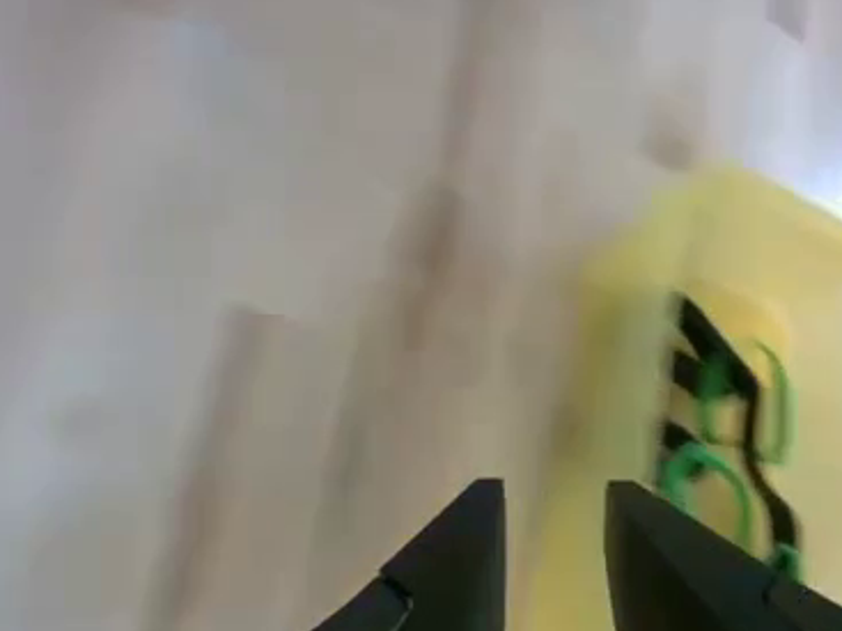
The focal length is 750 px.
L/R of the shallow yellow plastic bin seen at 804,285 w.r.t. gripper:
right
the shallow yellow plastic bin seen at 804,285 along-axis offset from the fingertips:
212 millimetres
